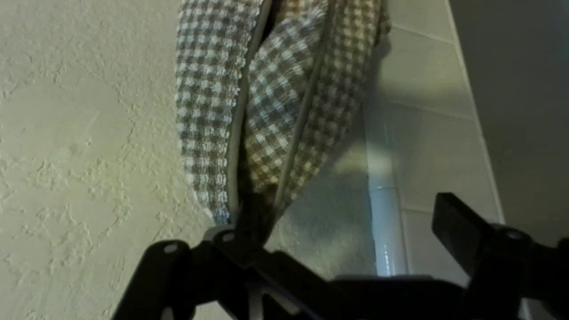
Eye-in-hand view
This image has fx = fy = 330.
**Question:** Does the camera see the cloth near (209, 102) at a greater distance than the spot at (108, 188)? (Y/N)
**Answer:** N

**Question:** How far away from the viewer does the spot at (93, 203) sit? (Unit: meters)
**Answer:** Looks like 0.224 meters.

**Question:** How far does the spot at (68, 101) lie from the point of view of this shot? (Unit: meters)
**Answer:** That's 0.247 meters.

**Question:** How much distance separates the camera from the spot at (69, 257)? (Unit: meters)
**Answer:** Estimated at 0.208 meters.

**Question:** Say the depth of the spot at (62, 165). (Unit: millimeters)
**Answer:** It's roughly 229 millimeters from the lens.

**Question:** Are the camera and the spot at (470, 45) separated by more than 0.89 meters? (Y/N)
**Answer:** N

